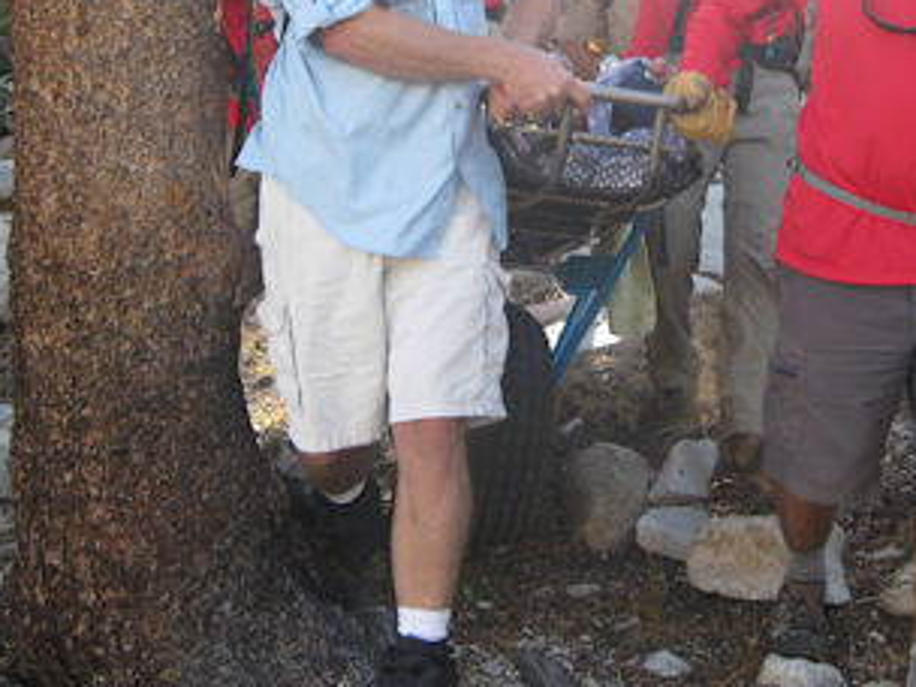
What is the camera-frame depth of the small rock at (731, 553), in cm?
444.9
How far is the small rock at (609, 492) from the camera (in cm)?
485.2
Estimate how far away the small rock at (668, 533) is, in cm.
470.3
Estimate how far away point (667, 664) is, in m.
4.148
